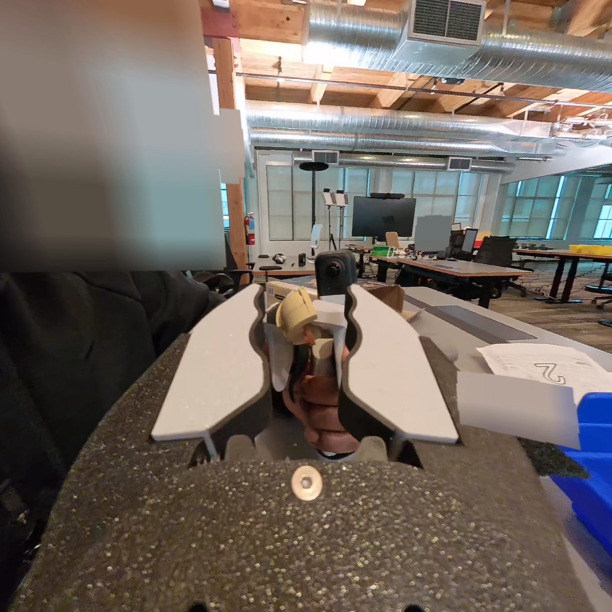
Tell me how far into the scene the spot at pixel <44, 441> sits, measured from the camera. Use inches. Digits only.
7.5
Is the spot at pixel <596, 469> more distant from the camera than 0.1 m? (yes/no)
Yes
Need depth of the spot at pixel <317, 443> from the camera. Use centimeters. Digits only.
20.9
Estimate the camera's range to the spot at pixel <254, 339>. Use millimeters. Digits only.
93
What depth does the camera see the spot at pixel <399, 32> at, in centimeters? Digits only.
221.9
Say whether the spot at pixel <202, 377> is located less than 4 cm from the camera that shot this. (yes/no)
No
